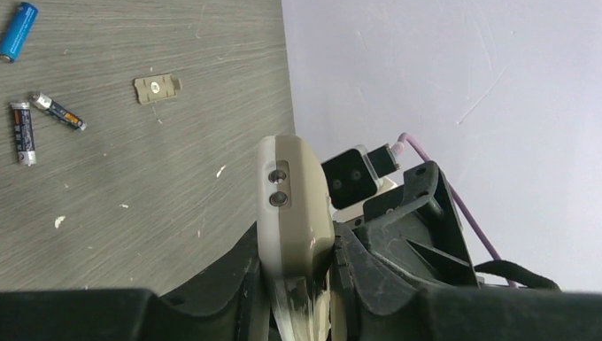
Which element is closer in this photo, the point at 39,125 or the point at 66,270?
the point at 39,125

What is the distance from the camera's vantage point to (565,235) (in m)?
0.703

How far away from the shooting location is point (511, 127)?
665 mm

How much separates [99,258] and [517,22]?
2.188 feet

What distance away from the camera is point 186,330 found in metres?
0.038

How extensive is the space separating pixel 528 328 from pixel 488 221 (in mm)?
789

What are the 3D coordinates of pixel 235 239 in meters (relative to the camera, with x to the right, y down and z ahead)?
(-0.094, 0.099, 0.543)

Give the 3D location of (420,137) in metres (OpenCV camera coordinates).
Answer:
(0.225, -0.061, 0.714)

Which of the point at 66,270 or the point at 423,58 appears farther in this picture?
the point at 423,58

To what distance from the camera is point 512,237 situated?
28.88 inches

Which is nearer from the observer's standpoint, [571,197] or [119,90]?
[119,90]

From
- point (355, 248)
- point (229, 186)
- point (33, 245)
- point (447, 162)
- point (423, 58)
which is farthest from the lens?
point (447, 162)

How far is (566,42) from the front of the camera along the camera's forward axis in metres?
0.597

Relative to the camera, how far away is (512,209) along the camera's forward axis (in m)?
0.714

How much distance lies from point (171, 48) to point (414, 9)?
0.427 m

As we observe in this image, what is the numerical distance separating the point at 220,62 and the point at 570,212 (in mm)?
662

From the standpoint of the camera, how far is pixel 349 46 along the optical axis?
69.3 cm

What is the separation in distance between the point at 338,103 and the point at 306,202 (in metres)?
0.646

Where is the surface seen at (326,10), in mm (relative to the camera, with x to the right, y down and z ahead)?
(45, -284, 683)

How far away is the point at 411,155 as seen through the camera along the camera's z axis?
2.347ft

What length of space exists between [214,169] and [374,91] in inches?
14.10

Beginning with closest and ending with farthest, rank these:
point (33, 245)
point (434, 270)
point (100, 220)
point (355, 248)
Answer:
point (355, 248) < point (434, 270) < point (33, 245) < point (100, 220)

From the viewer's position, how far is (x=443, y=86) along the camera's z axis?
67.2cm
